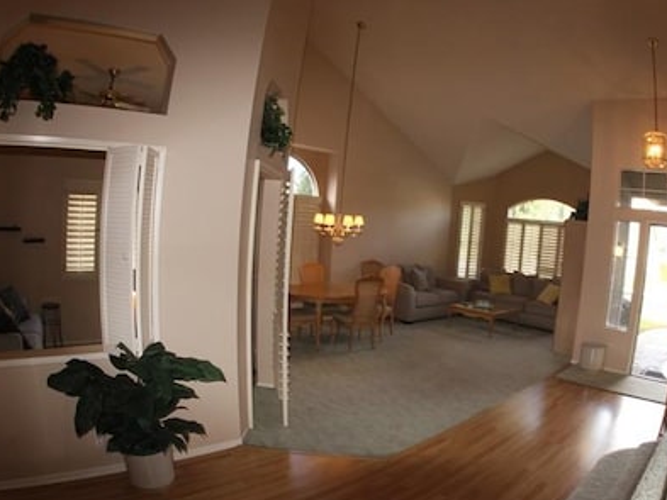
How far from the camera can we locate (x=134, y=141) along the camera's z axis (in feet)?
9.56

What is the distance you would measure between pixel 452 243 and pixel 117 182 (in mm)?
7490

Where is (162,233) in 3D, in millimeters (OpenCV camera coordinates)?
(-1007, -96, 2969)

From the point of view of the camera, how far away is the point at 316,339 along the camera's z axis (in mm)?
5767

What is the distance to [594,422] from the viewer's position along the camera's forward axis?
361cm

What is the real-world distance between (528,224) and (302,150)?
15.9 feet

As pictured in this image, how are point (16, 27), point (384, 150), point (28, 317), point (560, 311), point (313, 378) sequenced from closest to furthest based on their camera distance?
point (16, 27), point (28, 317), point (313, 378), point (560, 311), point (384, 150)

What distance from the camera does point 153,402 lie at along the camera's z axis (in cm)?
261

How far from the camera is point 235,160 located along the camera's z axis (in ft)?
10.1

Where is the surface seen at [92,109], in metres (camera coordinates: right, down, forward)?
(-1.32, -0.79, 2.85)

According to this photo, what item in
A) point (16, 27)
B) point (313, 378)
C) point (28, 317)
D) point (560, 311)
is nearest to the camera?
point (16, 27)

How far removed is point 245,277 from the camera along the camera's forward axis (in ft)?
10.9

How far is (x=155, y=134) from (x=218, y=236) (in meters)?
0.70

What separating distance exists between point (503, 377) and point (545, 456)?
184 centimetres

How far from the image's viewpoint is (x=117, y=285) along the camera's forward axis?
2.95 m

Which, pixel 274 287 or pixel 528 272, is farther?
pixel 528 272

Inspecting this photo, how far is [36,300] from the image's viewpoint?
415 centimetres

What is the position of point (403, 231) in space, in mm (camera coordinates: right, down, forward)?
(1393, -346, 8419)

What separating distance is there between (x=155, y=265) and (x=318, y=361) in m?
2.79

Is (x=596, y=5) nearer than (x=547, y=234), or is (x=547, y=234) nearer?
(x=596, y=5)

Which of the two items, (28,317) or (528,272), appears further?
(528,272)

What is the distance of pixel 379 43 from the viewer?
618 centimetres

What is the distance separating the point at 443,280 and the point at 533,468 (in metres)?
5.55
